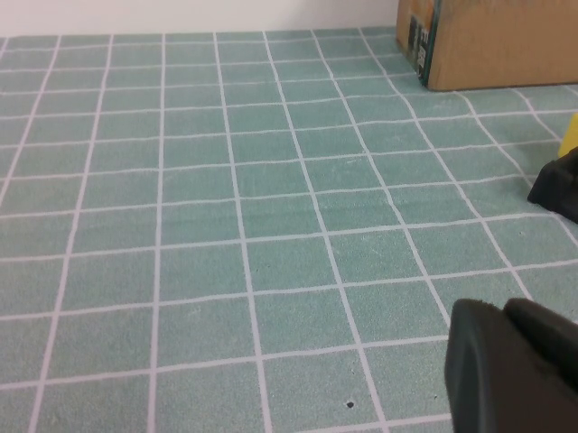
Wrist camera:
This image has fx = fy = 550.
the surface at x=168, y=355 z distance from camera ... 26.7 cm
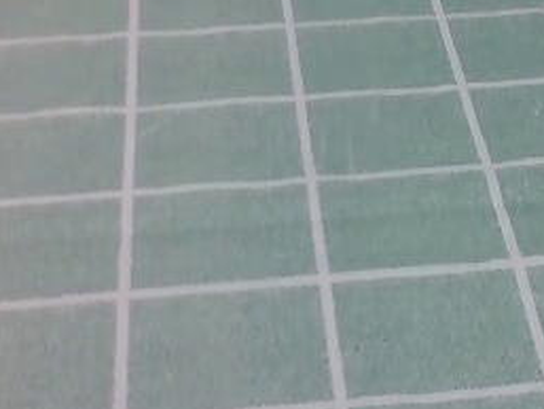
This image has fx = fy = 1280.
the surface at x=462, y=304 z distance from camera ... 31.8 cm
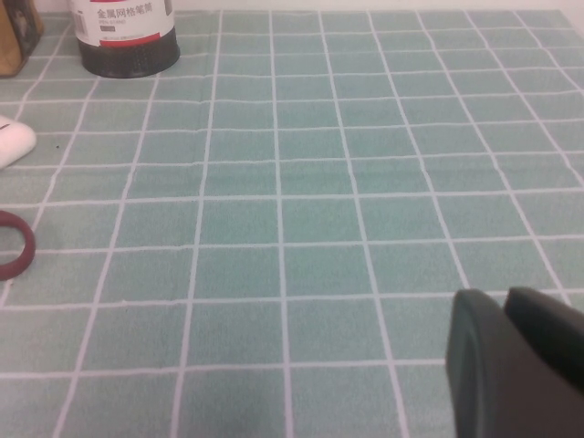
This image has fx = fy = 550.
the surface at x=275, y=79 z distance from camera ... 46.1 cm
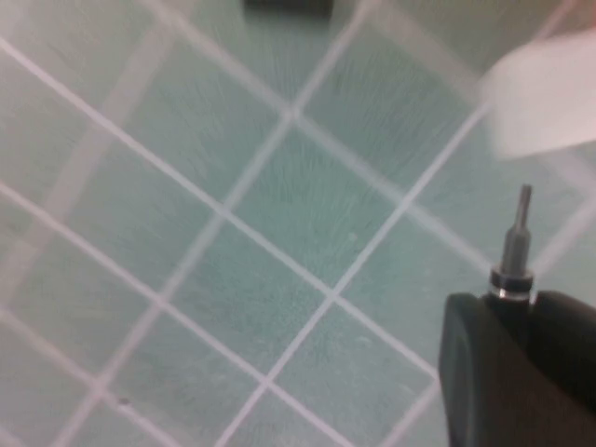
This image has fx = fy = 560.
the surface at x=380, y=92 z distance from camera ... 19.2 cm
